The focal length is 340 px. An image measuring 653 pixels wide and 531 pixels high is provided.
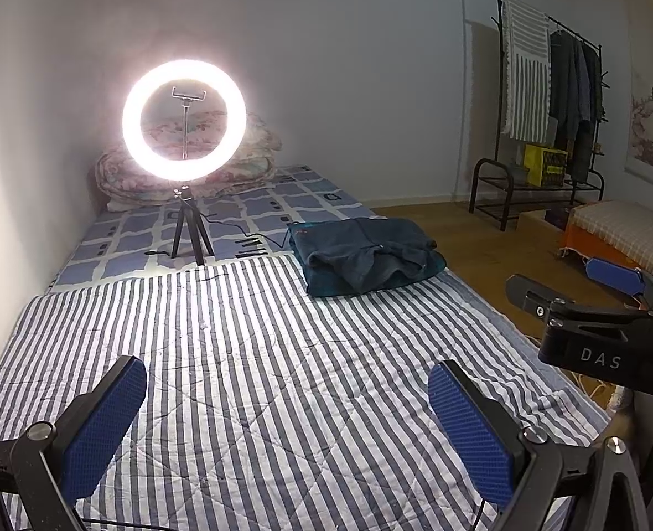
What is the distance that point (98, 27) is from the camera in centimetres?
101.8

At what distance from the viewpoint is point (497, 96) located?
2.16 metres

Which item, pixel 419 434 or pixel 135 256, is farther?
pixel 135 256

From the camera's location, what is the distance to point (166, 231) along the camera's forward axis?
0.97 metres

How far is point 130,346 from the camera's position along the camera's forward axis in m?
0.51

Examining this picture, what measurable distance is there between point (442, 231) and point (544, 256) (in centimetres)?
66.6

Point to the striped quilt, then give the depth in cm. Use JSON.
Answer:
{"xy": [260, 356], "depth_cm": 52.2}

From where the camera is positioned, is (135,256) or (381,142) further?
(381,142)

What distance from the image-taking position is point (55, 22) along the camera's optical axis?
653 millimetres

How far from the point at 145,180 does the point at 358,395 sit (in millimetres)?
1104

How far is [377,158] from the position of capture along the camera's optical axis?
6.773ft

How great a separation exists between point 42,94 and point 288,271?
92.9 cm

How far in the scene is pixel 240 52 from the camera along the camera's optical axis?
1452 millimetres

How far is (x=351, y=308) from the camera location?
64.6 cm

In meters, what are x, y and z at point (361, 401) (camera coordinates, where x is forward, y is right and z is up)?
(0.448, 0.052, -0.189)

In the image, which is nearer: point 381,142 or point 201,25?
point 201,25

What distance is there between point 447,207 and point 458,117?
0.67 m

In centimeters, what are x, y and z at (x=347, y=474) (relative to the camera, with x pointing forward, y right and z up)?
(34.2, 3.2, -24.2)

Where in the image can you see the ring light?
(184,118)
